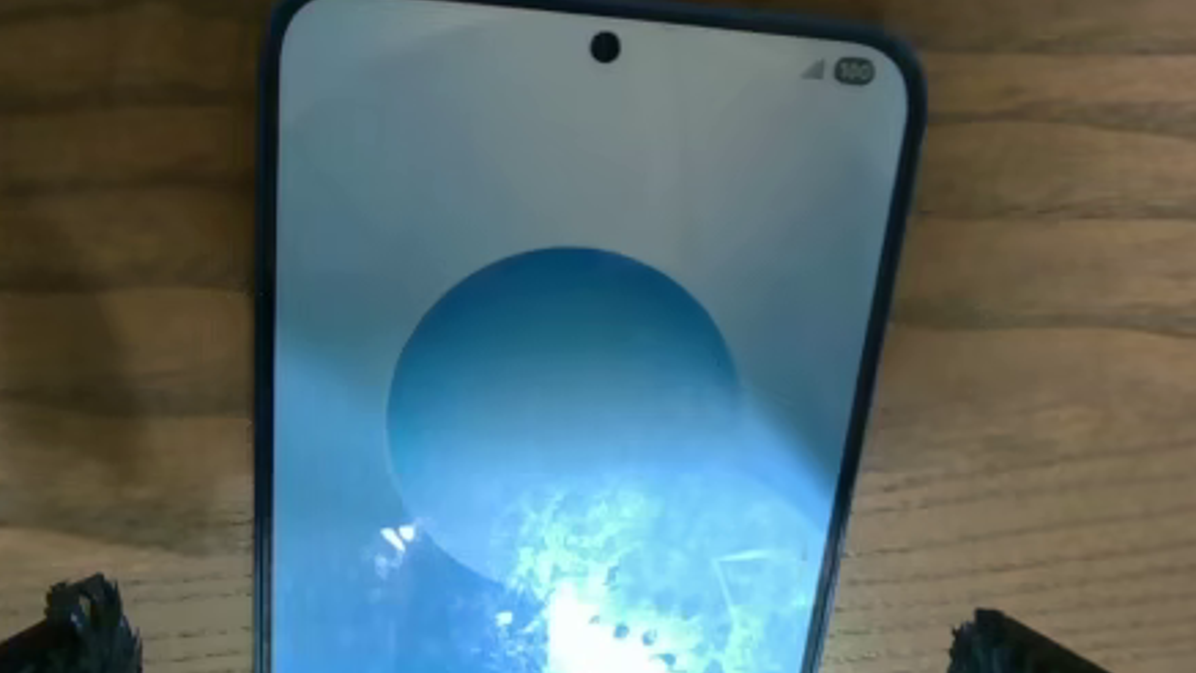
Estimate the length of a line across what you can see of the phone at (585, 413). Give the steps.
True size ~ 7.7 cm
Edges: (259, 409), (864, 418)
Size in the image = sqrt((864 - 259)**2 + (418 - 409)**2) = 605 px
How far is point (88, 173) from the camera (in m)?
0.106
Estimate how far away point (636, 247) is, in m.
0.105
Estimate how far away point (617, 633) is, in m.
0.120
